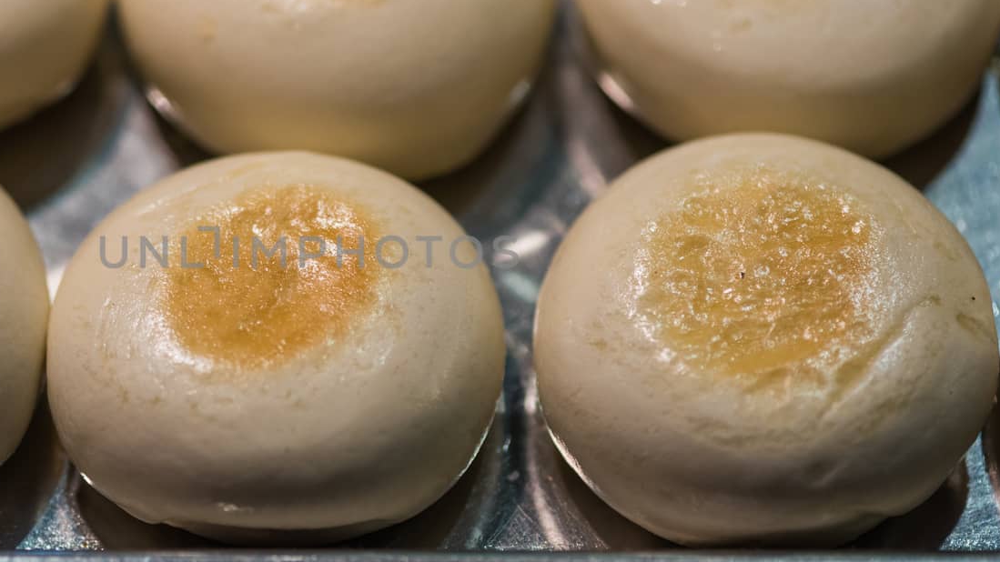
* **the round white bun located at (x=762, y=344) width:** 7 cm
